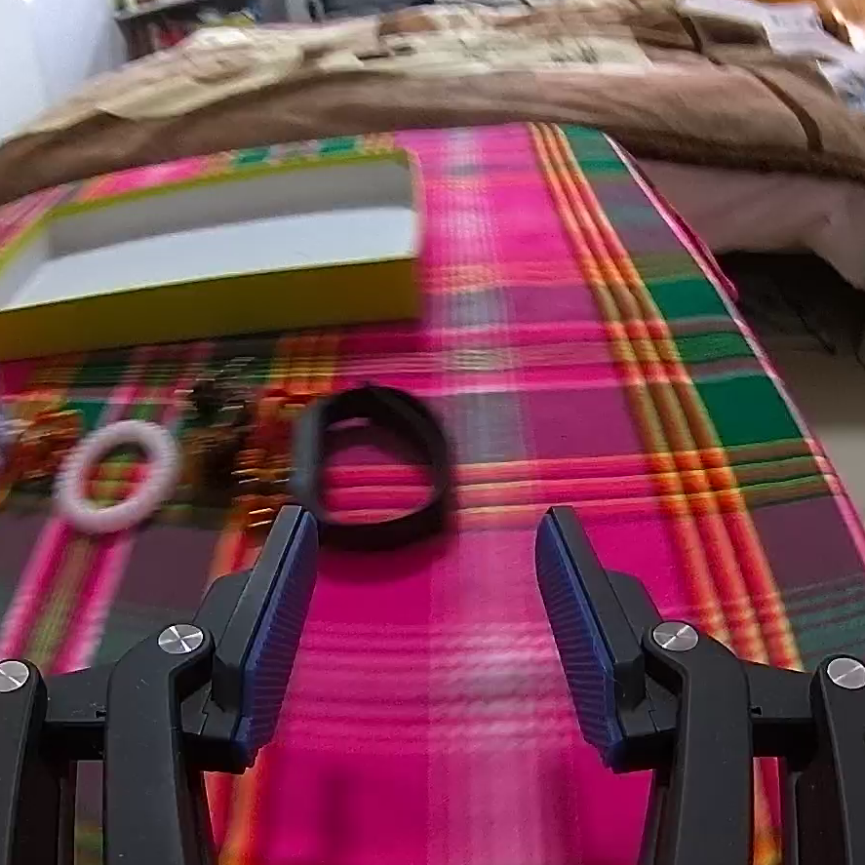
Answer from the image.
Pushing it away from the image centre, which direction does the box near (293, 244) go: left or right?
Left
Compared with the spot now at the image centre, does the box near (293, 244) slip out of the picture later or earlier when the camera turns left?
Later
